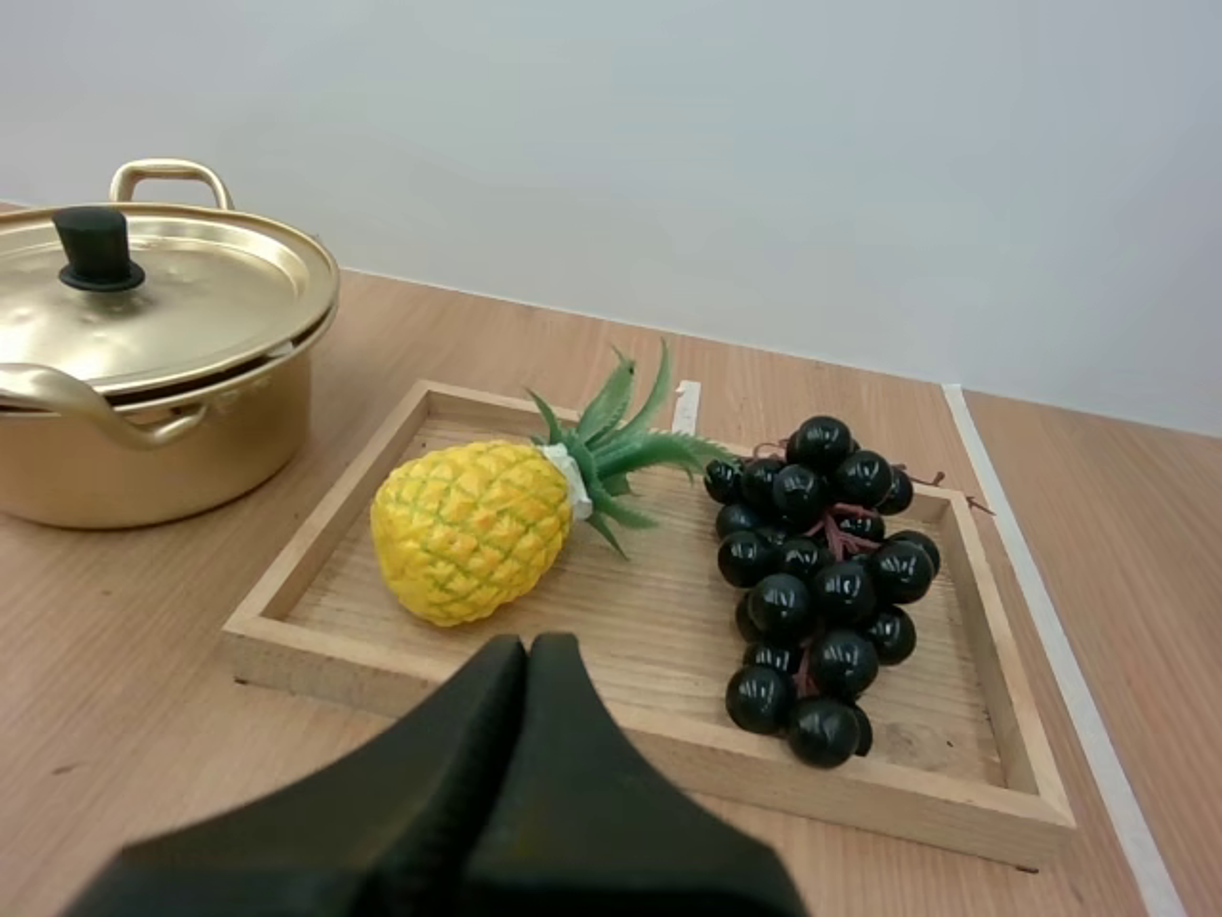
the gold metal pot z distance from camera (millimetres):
255
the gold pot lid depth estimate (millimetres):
277
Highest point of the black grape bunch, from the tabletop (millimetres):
67
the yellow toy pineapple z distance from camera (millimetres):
226
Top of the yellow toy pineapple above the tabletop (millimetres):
67
